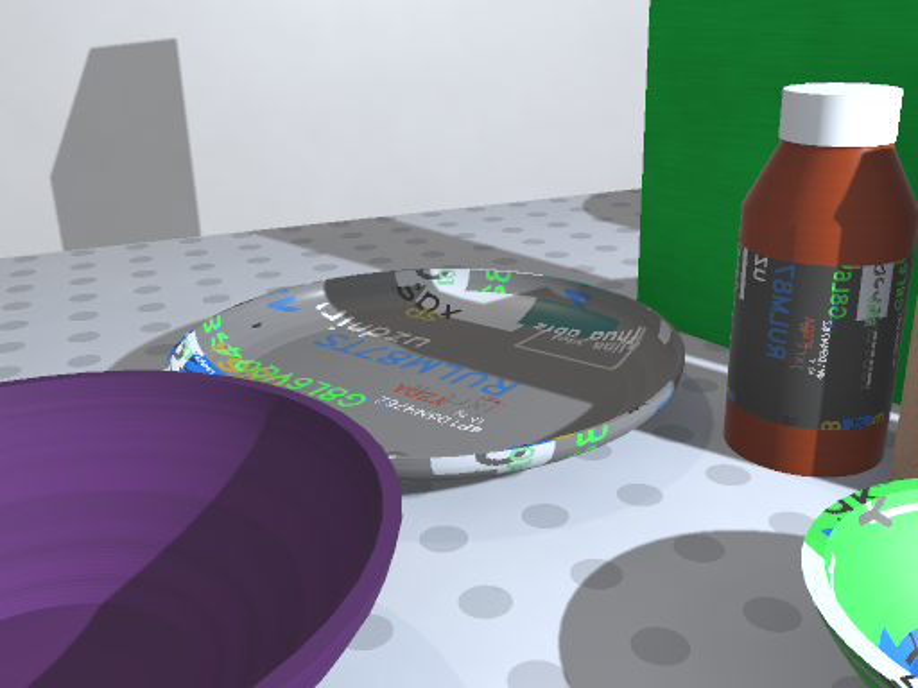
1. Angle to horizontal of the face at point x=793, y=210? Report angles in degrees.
63
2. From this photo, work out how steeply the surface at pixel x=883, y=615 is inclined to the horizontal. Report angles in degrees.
53
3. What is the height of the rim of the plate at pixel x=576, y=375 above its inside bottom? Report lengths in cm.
1.5
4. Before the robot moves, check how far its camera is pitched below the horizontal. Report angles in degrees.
21
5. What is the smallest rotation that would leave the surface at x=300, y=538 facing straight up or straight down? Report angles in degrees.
44
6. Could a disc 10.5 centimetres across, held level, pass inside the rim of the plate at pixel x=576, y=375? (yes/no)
yes
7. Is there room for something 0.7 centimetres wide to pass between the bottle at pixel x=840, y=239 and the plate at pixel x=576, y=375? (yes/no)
yes
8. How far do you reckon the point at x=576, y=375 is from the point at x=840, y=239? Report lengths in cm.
11.0
